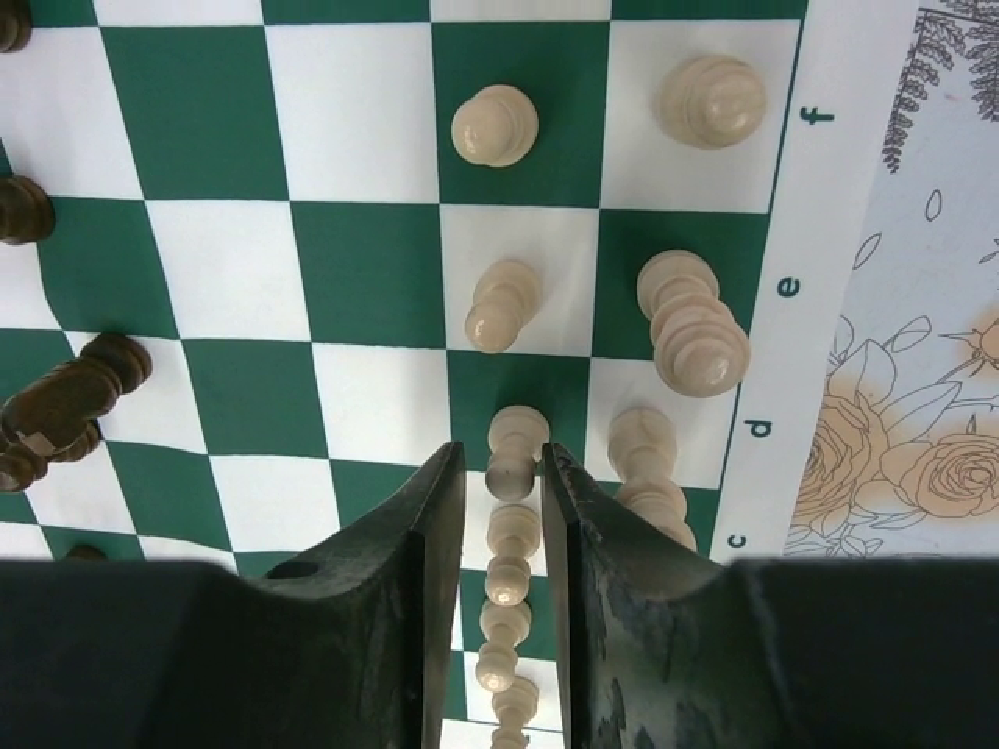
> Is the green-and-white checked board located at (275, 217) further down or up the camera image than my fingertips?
Up.
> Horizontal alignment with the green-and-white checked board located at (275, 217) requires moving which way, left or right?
Left.
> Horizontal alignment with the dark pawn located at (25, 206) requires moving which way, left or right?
Left.
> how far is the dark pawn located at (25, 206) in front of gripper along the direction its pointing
1.9 in.
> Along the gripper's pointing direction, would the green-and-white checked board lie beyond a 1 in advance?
Yes.
